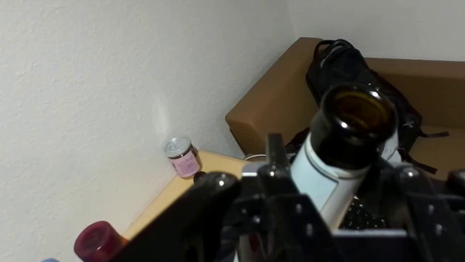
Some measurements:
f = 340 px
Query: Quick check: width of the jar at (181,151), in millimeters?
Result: Around 84 millimeters.
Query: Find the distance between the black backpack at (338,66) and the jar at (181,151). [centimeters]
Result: Around 65.2 centimeters.
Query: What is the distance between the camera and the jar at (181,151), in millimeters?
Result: Around 1031 millimeters.
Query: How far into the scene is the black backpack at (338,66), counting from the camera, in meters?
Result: Around 1.264 meters.
